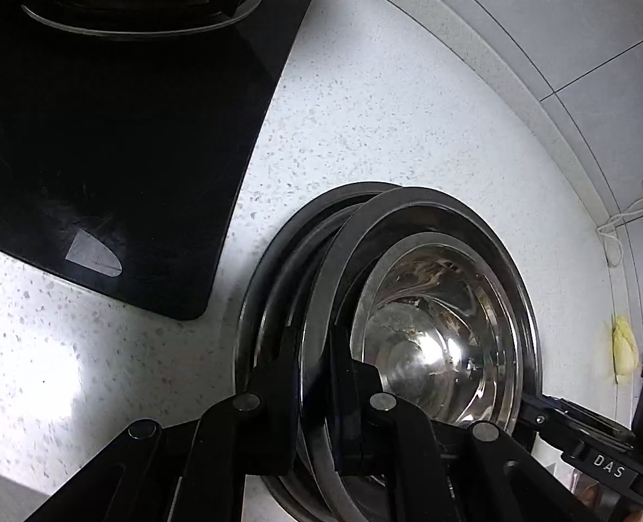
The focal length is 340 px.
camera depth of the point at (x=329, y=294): 0.121 metres.
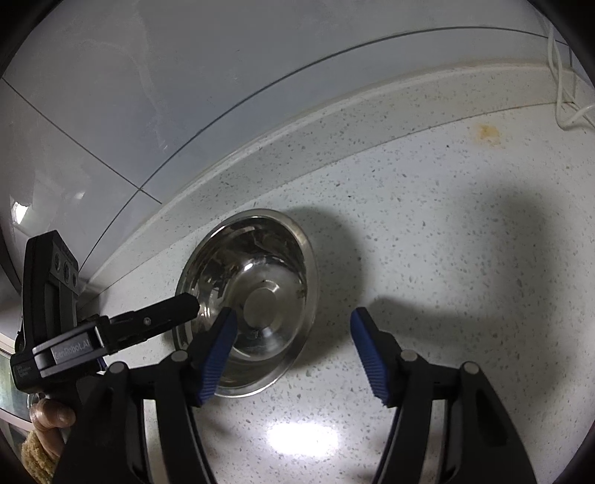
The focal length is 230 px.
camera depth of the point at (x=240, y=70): 0.138 metres.
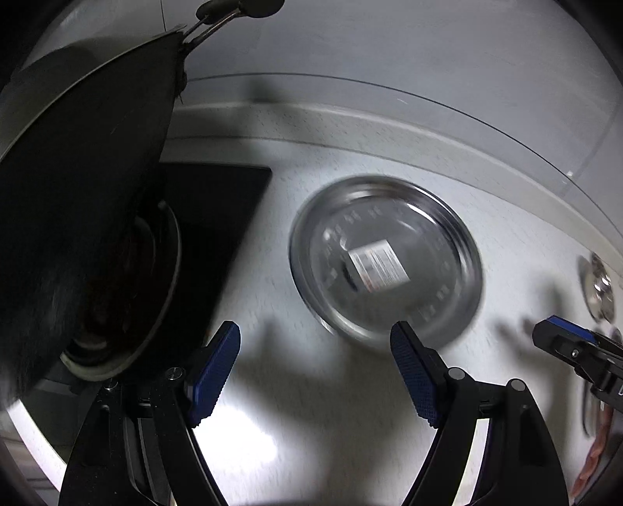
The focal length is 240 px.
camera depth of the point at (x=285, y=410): 0.172 metres.
